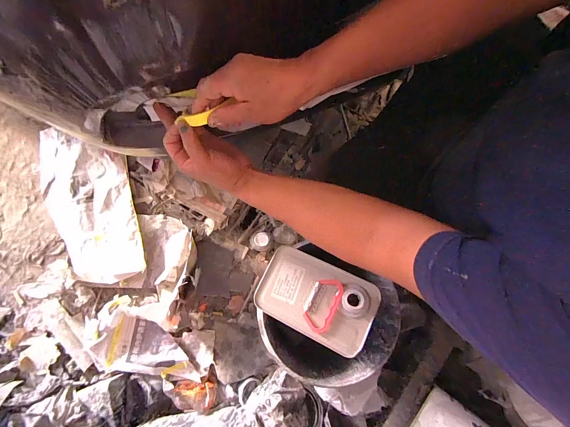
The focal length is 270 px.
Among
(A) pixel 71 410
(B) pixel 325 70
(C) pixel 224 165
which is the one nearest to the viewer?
(B) pixel 325 70

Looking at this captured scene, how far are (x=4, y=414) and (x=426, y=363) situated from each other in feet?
3.02

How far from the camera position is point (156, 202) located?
80.1 centimetres

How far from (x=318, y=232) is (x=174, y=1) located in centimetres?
48.7

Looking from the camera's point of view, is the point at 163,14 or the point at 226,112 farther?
the point at 163,14

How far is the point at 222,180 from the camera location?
1.383 ft

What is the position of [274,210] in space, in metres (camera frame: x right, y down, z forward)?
(-0.016, -0.005, 0.417)

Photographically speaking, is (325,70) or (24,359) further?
(24,359)

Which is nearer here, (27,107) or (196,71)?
(27,107)

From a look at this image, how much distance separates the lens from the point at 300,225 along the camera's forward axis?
395 mm

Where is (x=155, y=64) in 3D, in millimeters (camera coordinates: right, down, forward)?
(-259, -297, 547)

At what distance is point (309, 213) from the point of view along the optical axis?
0.39 metres

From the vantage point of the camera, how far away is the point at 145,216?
78.7cm

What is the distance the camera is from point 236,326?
2.325 feet

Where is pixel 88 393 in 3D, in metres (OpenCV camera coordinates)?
(-0.437, 0.403, 0.610)

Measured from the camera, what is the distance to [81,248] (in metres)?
0.75

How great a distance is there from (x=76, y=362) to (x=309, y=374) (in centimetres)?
61.1

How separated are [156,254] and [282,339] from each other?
17.28 inches

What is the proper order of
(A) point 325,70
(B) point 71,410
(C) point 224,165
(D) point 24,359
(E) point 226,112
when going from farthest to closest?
(D) point 24,359 > (B) point 71,410 > (C) point 224,165 > (E) point 226,112 > (A) point 325,70

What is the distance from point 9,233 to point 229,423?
808mm

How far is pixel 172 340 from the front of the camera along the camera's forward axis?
703mm

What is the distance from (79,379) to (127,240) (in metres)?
0.35

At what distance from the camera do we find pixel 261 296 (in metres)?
0.44
